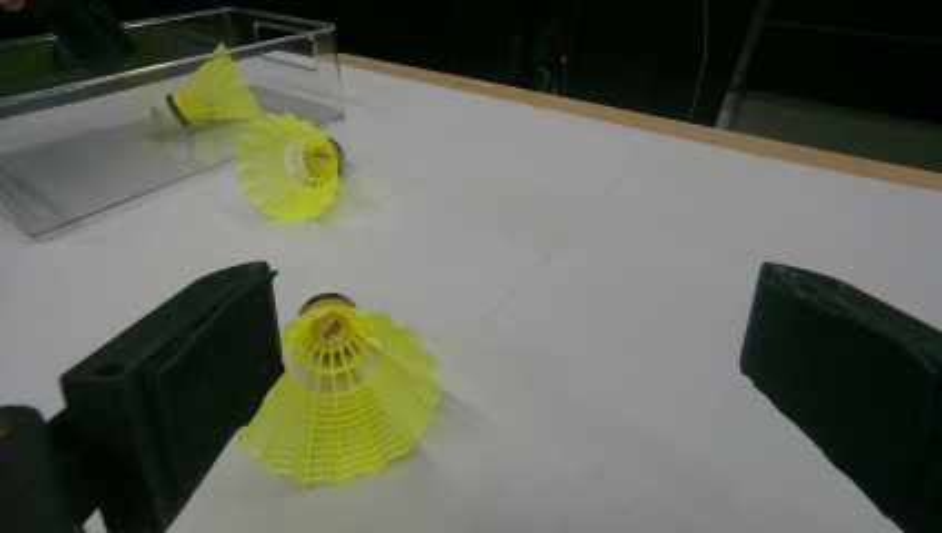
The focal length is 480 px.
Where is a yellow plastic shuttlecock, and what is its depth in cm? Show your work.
Pixel: (341, 418)
Endpoints: (311, 482), (383, 315)
Size in pixels = √((383 − 311)² + (482 − 315)²) = 182 px
True size ≈ 6.2 cm
Distance = focal length × true size ÷ size in pixels = 480 × 6.2 ÷ 182 = 16.4 cm
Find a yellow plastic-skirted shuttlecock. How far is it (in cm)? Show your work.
Pixel: (285, 154)
Endpoints: (236, 151), (337, 184)
Size in pixels = √((337 − 236)² + (184 − 151)²) = 106 px
True size ≈ 6.1 cm
Distance = focal length × true size ÷ size in pixels = 480 × 6.1 ÷ 106 = 27.6 cm
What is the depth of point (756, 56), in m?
1.341
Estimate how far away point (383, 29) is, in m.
1.461
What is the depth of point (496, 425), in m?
0.183
